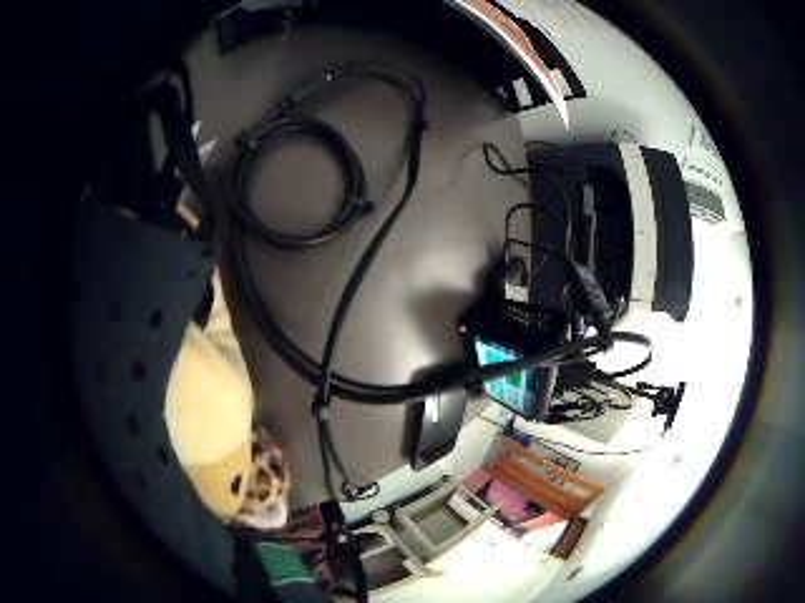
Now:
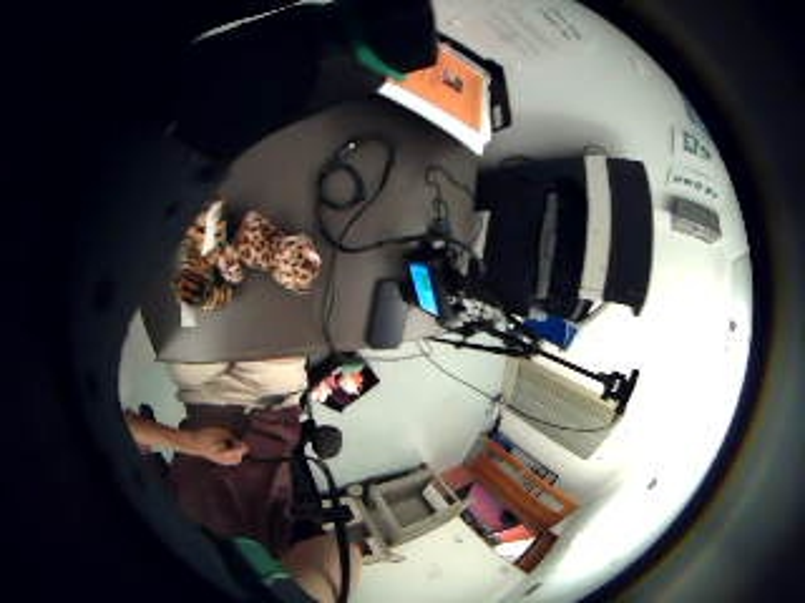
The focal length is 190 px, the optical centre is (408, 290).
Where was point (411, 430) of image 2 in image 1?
hidden
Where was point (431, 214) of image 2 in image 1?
[490, 226]
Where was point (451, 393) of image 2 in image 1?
hidden
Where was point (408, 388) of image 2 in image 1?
hidden
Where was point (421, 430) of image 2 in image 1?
hidden
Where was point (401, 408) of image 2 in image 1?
hidden
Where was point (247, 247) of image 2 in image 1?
moved
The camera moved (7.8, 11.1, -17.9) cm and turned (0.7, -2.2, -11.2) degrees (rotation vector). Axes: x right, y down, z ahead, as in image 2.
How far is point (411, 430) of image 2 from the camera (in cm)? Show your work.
Match in image 1: hidden, so can't triangulate
Estimated depth ≈ 169.0 cm
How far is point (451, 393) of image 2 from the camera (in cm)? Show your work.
Match in image 1: hidden, so can't triangulate
Estimated depth ≈ 188.0 cm
